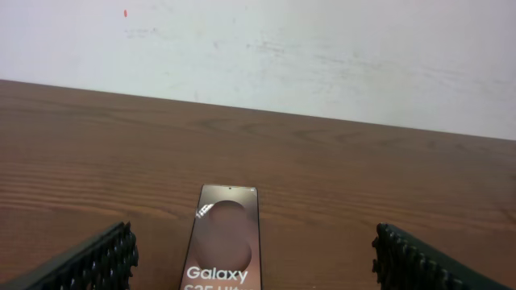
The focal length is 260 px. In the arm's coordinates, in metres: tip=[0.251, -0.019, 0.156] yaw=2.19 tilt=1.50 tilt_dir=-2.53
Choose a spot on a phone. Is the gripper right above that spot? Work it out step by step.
Phone: at (226, 234)
Spot straight below the gripper: below the picture
Error right in the picture ≈ -0.011 m
Error up in the picture ≈ 0.145 m
Picture right, in the arm's axes = (cos(yaw), sin(yaw)) = (cos(2.19), sin(2.19)) = (-0.580, 0.814)
Picture up, in the arm's axes = (-sin(yaw), cos(yaw)) = (-0.814, -0.580)
Move = error right * picture right + error up * picture up = -0.011 * (-0.580, 0.814) + 0.145 * (-0.814, -0.580) = (-0.112, -0.093) m
Target = tip + move = (0.251, -0.019) + (-0.112, -0.093) = (0.139, -0.112) m
Distance to move = sqrt((-0.112)^2 + (-0.093)^2) = 0.146 m
Lined up (within 0.02 m)? 0.146 >= 0.02, so no
